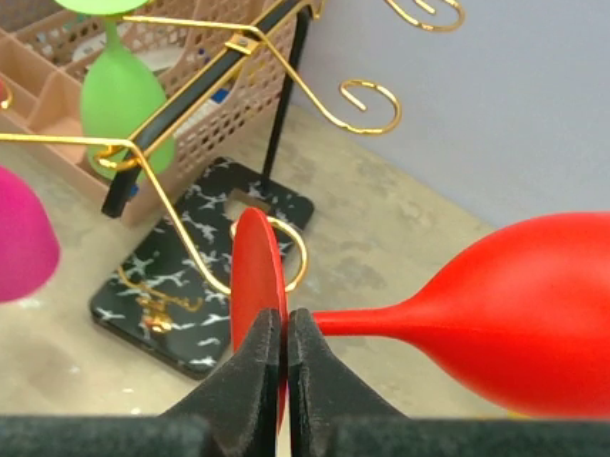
What's nearer the camera in this picture, pixel x=405, y=368 or pixel x=499, y=338? Tell me briefly.
=> Pixel x=499, y=338 is nearer the lens.
Identify whichever of pixel x=288, y=164 and pixel x=436, y=385 lies farther from the camera. Tell me briefly.
=> Pixel x=288, y=164 is more distant.
Which is the more faraway one, pixel x=532, y=244 or pixel x=429, y=97? Tell me briefly.
=> pixel x=429, y=97
From this vantage point, how far off is pixel x=325, y=221? Tell me briefly.
=> I'd say 696mm.
